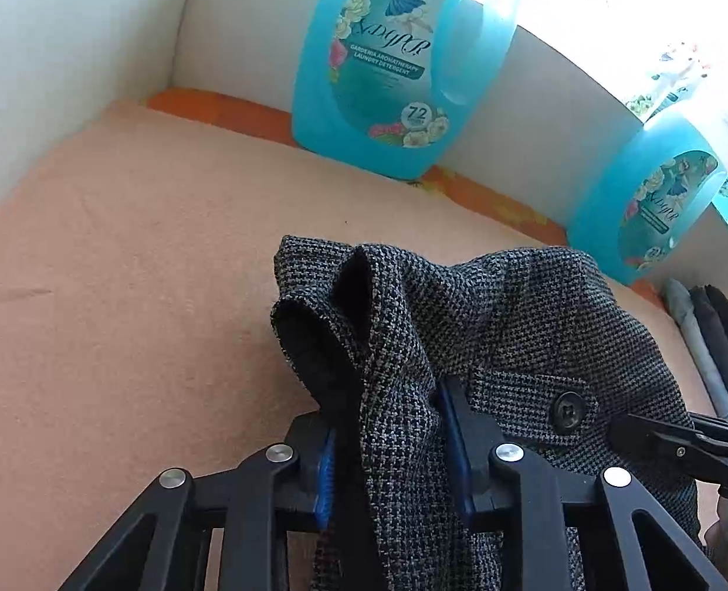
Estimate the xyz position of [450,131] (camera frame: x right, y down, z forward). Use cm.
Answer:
(7.4, -14.5, 28.7)

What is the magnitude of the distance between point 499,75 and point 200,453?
1.236 ft

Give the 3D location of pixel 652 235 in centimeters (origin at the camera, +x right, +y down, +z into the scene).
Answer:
(33.4, -7.0, 31.6)

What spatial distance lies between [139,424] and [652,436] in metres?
0.22

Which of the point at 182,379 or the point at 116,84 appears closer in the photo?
the point at 182,379

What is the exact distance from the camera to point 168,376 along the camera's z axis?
13.0cm

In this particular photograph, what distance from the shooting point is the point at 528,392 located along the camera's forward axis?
0.440ft

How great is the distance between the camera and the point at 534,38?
251 mm

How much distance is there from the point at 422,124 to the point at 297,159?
10.7cm

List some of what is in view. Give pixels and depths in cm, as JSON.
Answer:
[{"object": "folded grey houndstooth pants", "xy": [518, 323], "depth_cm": 13.9}]

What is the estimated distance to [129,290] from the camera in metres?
0.15

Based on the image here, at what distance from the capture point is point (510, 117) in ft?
1.04

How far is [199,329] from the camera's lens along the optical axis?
15.0 cm

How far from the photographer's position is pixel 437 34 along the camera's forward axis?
216mm

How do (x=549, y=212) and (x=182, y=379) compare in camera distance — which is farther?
(x=549, y=212)

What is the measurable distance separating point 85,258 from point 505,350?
8.13 inches

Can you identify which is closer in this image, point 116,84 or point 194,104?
point 116,84

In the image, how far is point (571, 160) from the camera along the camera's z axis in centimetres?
33.9
